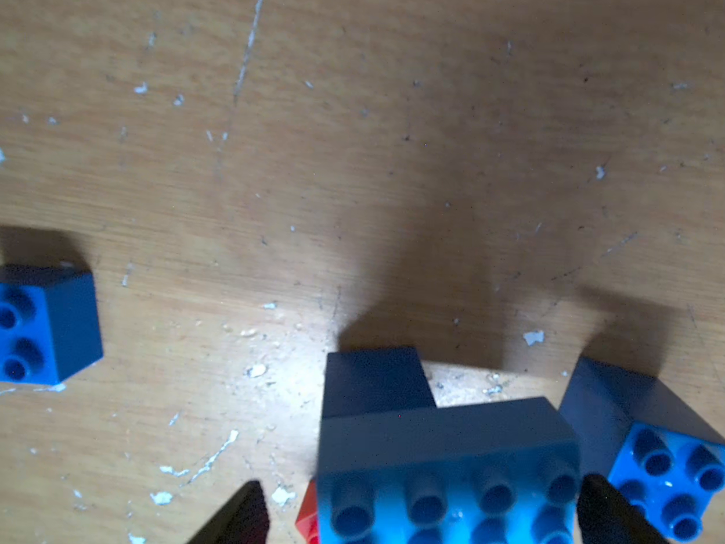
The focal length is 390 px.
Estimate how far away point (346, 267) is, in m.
0.135
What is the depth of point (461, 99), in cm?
12.3
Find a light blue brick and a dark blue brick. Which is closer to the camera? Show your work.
Light blue brick: at (446, 511), depth ≈ 7.5 cm
Dark blue brick: at (371, 380), depth ≈ 12.0 cm
Compare the depths: 7.5 < 12.0
Closer: light blue brick
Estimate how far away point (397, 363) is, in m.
0.131
